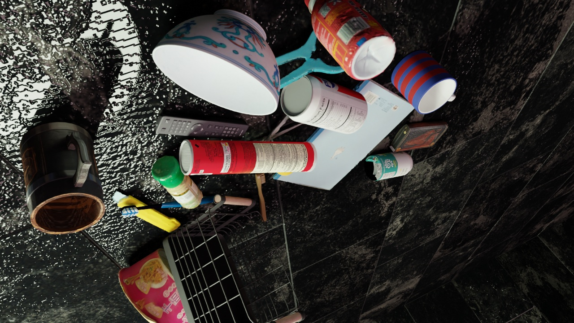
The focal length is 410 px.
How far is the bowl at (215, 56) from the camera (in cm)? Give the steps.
Endpoints: (153, 60), (276, 60)
Actual size ≈ 13.7 cm
Size in the image = 276 - 153 = 123 px
Depth = focal length × actual size / size in the image = 410 × 13.7 / 123 = 45.7 cm
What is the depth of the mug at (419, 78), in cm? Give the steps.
Endpoints: (403, 58), (444, 104)
Actual size ≈ 10.4 cm
Size in the image = √((444 - 403)² + (104 - 58)²) = 62 px
Depth = focal length × actual size / size in the image = 410 × 10.4 / 62 = 68.8 cm
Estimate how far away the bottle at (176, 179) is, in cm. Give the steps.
Endpoints: (156, 160), (199, 204)
Actual size ≈ 9.5 cm
Size in the image = √((199 - 156)² + (204 - 160)²) = 62 px
Depth = focal length × actual size / size in the image = 410 × 9.5 / 62 = 62.8 cm
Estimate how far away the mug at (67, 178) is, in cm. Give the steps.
Endpoints: (62, 122), (62, 234)
Actual size ≈ 12.8 cm
Size in the image = 234 - 122 = 112 px
Depth = focal length × actual size / size in the image = 410 × 12.8 / 112 = 46.9 cm
